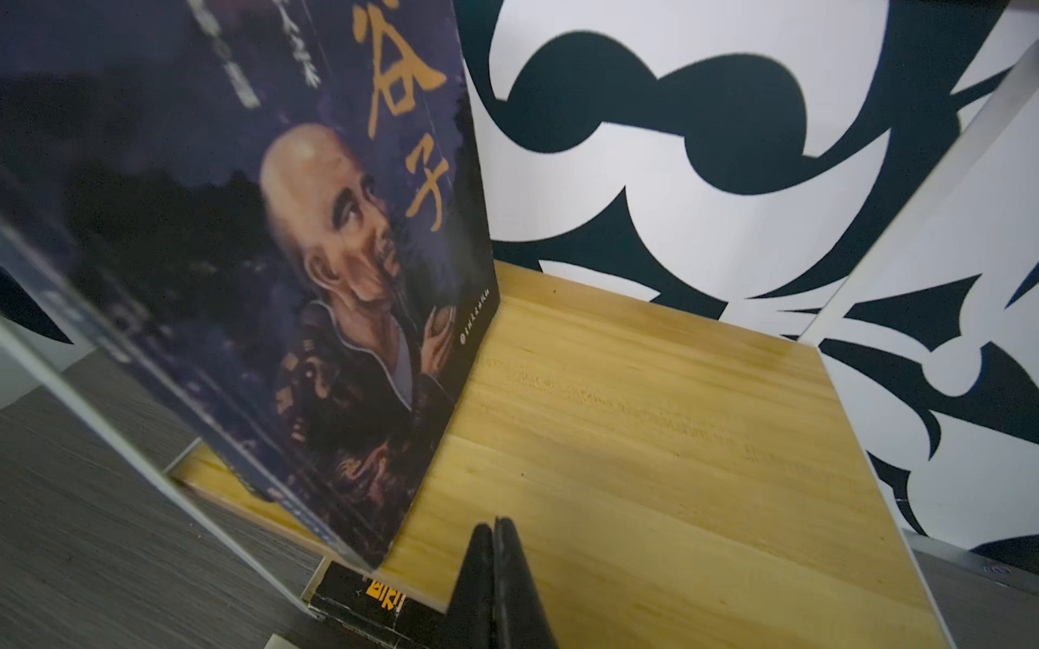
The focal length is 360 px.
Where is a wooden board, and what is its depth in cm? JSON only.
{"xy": [651, 431], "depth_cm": 17.9}
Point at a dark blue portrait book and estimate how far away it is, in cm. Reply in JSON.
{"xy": [243, 214], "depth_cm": 8.7}
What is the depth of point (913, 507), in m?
0.379
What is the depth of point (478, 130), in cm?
31.2
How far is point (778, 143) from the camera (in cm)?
25.3
